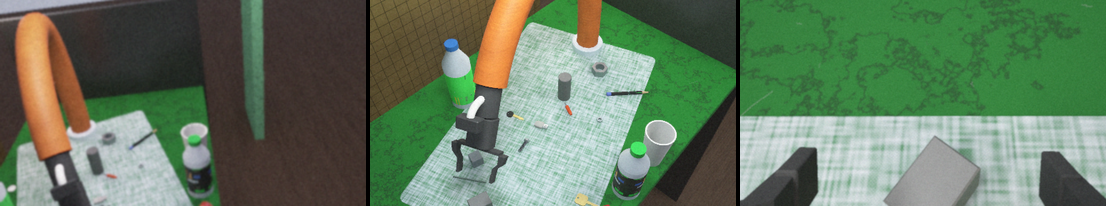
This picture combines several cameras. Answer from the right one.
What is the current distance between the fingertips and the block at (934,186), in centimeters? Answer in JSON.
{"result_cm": 7.7}
